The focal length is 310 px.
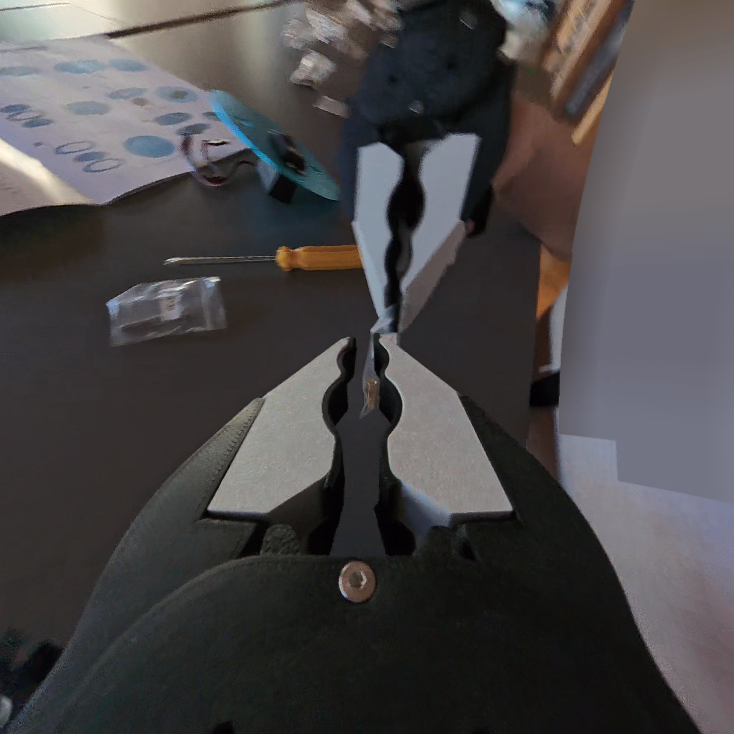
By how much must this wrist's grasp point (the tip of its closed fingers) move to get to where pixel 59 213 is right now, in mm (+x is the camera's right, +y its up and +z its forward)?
(-220, 96, 68)

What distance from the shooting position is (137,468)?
14.8cm

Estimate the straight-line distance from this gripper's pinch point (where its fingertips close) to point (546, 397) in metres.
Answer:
0.157

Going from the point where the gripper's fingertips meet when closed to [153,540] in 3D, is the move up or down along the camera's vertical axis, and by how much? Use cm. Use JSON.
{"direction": "down", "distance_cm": 4.8}

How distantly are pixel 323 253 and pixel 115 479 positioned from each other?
0.186 m

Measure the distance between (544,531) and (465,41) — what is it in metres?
0.209

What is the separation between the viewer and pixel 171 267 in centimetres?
21.5

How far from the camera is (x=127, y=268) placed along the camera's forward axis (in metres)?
0.207

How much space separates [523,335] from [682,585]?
0.170 metres

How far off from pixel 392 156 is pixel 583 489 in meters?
0.223

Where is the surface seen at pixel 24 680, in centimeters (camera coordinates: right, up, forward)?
(-12.5, -11.5, 11.3)

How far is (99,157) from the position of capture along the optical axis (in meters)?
0.259

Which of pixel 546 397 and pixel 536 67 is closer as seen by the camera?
pixel 546 397

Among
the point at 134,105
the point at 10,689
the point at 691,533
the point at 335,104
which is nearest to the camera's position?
the point at 10,689

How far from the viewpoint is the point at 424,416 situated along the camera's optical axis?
0.290 feet

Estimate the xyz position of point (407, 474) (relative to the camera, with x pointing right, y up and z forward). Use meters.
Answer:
(0.009, -0.025, 0.072)

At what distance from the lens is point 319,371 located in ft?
0.353

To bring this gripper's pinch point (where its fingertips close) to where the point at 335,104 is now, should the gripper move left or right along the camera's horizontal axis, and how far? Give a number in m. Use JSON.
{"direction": "left", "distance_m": 0.042}

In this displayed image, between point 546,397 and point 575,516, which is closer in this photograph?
point 575,516

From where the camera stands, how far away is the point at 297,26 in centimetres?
52.7

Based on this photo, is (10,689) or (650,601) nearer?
(10,689)

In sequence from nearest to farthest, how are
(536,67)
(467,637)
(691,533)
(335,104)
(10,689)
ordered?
1. (467,637)
2. (10,689)
3. (691,533)
4. (335,104)
5. (536,67)

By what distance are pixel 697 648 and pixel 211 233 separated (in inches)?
14.52

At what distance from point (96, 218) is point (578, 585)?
0.325 metres

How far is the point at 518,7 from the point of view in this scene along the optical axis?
2.923 meters

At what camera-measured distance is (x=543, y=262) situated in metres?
0.347

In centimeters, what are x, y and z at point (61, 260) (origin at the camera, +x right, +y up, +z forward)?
(-19.8, 6.9, 20.0)
